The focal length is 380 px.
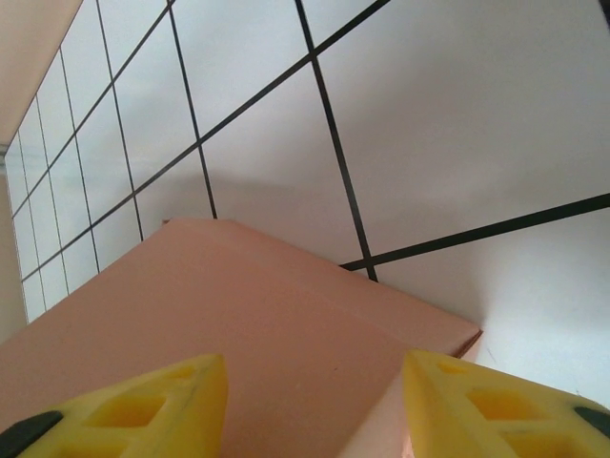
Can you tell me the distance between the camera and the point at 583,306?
114 mm

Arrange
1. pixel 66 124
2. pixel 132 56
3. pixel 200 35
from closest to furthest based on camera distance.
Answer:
pixel 200 35 → pixel 132 56 → pixel 66 124

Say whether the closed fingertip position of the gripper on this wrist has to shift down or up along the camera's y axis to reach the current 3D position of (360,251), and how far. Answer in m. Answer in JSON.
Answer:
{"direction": "up", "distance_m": 0.026}

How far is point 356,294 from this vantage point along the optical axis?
14.7cm

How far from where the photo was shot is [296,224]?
19.0cm

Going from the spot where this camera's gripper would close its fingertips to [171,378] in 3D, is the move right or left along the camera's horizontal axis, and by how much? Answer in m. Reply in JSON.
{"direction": "left", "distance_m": 0.030}

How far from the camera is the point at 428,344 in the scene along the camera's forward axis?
0.384ft

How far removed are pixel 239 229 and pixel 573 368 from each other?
157 millimetres

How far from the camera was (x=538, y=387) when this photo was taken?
6.9 centimetres

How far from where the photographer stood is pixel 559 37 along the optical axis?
114 millimetres

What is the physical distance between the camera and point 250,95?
20.7 cm

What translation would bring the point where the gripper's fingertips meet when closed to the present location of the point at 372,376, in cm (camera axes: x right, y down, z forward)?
(1.7, 0.7, 1.5)

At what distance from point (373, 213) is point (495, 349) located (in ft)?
0.226

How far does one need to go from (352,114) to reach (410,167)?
37 millimetres

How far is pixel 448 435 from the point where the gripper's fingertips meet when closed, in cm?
3.6

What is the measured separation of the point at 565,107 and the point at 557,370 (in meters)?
0.083

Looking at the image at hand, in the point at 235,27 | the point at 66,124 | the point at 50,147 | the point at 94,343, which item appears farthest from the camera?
the point at 50,147

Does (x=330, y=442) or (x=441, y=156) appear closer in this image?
(x=330, y=442)

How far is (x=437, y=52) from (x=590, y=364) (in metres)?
0.116

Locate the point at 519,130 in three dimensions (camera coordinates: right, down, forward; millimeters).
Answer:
(71, -34, 123)

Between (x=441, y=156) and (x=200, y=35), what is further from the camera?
(x=200, y=35)

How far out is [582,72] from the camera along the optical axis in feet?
0.364

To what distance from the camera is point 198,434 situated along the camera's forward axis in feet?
0.242

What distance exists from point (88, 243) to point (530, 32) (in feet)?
1.304

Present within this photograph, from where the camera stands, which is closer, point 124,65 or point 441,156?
point 441,156

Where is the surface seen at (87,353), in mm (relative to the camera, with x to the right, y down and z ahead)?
(-84, 47, 144)

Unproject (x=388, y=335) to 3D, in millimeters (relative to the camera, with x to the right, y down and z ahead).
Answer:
(27, 32, 119)
